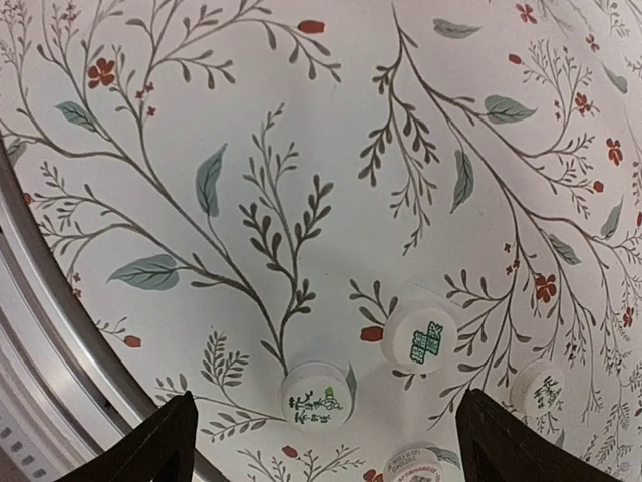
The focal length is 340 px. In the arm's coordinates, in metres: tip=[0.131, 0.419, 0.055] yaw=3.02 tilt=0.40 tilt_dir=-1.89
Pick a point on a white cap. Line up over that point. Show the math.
White cap: pixel (317, 402)
Spot straight below the gripper: (318, 366)
Offset right in the picture ≈ 0.000 m
Offset up in the picture ≈ -0.014 m
Picture right, in the arm's axes = (cos(yaw), sin(yaw)) = (cos(3.02), sin(3.02)) = (-0.993, 0.121)
Picture up, in the arm's axes = (-sin(yaw), cos(yaw)) = (-0.121, -0.993)
Move = offset right · picture right + offset up · picture up = 0.000 · (-0.993, 0.121) + (-0.014) · (-0.121, -0.993) = (0.002, 0.014) m
New position = tip + move = (0.131, 0.419) + (0.002, 0.014) = (0.133, 0.433) m
Distance to move = √(0.002² + 0.014²) = 0.014 m
Lined up before moving (within 0.02 m)? 0.014 < 0.02, so yes
